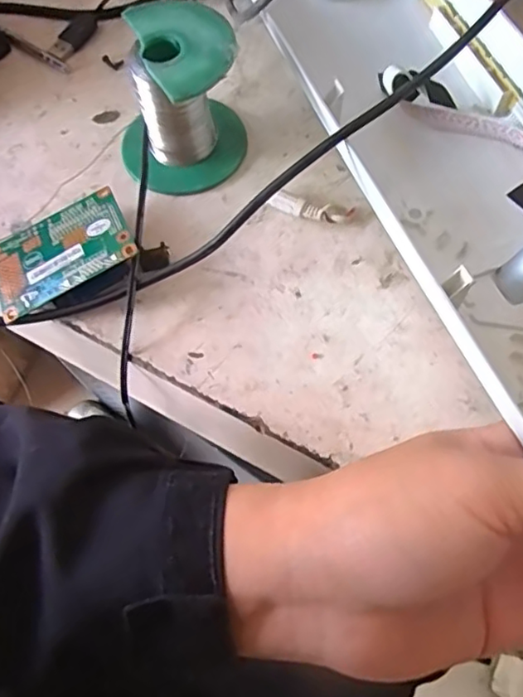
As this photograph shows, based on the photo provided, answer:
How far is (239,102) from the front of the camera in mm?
344

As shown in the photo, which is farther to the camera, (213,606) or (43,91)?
(43,91)

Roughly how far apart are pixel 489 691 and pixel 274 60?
943 millimetres

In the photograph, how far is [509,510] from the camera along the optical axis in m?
0.176

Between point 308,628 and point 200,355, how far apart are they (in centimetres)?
13.2

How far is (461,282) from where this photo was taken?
236mm

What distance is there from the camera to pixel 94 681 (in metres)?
0.398

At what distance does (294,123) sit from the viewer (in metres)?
0.335

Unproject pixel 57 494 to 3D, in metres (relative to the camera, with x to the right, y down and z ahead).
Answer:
(-0.072, 0.051, 0.215)

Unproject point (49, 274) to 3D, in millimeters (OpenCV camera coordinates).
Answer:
(-103, -36, 292)

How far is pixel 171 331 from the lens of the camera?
291 mm

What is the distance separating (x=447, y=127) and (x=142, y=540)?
0.794 ft

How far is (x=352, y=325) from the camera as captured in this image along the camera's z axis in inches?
11.20

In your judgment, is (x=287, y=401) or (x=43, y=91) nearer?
(x=287, y=401)

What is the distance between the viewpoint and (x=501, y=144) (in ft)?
0.975

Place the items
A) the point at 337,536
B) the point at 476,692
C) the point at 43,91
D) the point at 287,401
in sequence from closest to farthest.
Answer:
the point at 337,536 → the point at 287,401 → the point at 43,91 → the point at 476,692

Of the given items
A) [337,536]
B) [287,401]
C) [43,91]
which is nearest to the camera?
[337,536]

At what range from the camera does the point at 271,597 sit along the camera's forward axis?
0.197 metres

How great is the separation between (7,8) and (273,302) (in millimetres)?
274

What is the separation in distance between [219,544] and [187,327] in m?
0.118

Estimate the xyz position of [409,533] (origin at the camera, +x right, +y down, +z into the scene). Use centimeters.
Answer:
(4.4, 5.4, 17.9)

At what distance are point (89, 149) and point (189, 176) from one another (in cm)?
6.4

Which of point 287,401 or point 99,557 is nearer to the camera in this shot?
point 99,557
